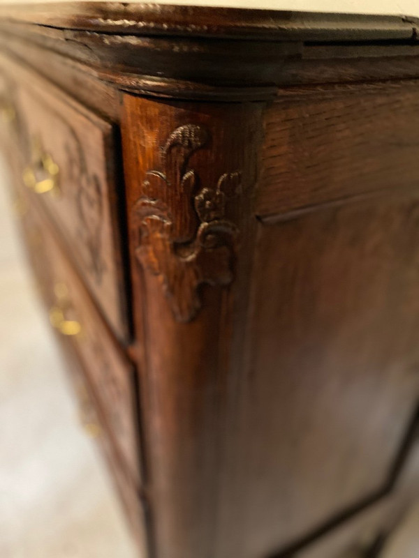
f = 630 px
What depth does the camera see the brass handle backplate @ <42, 170> at?
Answer: 28.5 inches.
So how far away from us is the brass drawer pull @ <59, 313> in this picture?
Answer: 35.2 inches.
Depth reading at the spot at <309, 93>?
Answer: 18.7 inches.
How far away does the spot at <164, 90> sit from the point where this was shot?
Answer: 17.6 inches.
